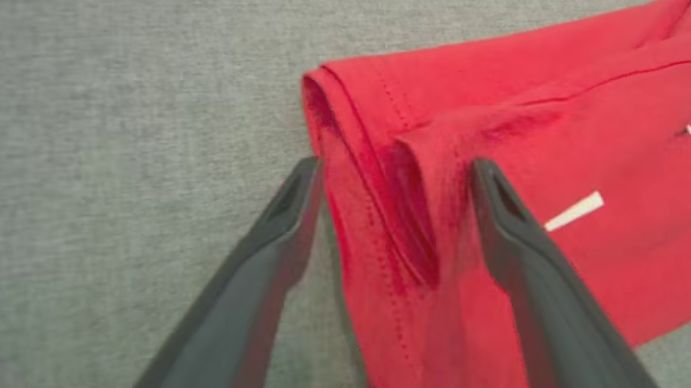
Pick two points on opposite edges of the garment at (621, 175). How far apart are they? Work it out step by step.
Actual size ≈ 13.5 cm
Edges: (589, 18), (655, 336)
Size in the image = sqrt((655 - 589)^2 + (336 - 18)^2) = 325 px
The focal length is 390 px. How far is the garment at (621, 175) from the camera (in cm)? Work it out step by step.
Distance from the camera = focal length * actual size / size in the image = 390 * 13.5 / 325 = 16.2 cm
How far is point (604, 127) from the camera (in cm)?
13.6
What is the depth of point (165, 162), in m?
0.113
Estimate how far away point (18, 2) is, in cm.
11.8
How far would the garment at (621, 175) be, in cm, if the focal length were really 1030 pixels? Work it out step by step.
Distance from the camera = focal length * actual size / size in the image = 1030 * 13.5 / 325 = 42.8 cm
